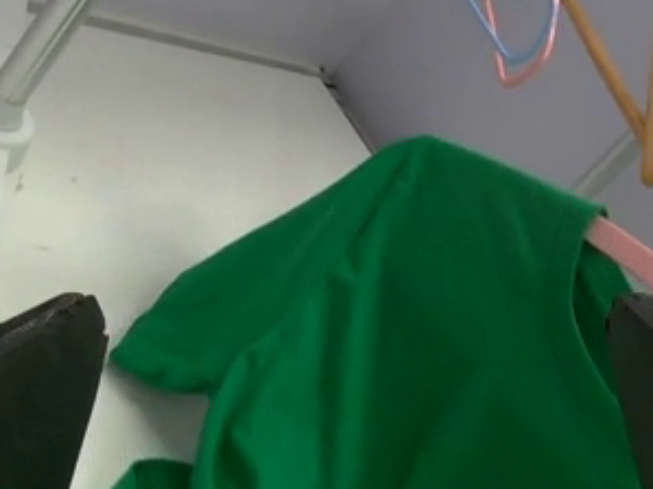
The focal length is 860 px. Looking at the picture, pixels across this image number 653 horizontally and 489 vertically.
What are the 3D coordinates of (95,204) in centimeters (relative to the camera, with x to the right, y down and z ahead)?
(-16.0, -2.9, 60.7)

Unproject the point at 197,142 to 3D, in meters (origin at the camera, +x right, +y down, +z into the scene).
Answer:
(-0.110, -0.088, 0.741)

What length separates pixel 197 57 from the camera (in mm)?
837

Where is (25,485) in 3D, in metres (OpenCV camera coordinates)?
(-0.042, 0.033, 0.122)

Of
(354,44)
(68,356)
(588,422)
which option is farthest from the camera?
(354,44)

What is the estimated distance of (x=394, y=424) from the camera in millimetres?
468

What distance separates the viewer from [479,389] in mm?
448

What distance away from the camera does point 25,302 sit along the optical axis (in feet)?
1.677

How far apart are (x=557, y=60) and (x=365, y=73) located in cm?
25.2

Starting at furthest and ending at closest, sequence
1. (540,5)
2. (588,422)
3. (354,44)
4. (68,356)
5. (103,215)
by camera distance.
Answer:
(354,44), (540,5), (103,215), (588,422), (68,356)

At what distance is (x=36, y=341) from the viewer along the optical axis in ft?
0.414

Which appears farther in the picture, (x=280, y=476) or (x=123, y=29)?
(x=123, y=29)

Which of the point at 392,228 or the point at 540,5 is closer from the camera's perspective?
the point at 392,228

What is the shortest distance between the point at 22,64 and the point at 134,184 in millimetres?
139

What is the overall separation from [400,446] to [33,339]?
1.184ft

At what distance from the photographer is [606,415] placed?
41.2cm

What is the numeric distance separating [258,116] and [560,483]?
0.522 m

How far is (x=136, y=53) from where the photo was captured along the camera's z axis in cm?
77.3

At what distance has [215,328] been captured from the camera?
0.508 metres

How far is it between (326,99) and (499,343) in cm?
56.8

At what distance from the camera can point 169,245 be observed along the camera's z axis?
24.72 inches

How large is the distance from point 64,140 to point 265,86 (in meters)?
0.304

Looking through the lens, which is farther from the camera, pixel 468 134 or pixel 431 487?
pixel 468 134
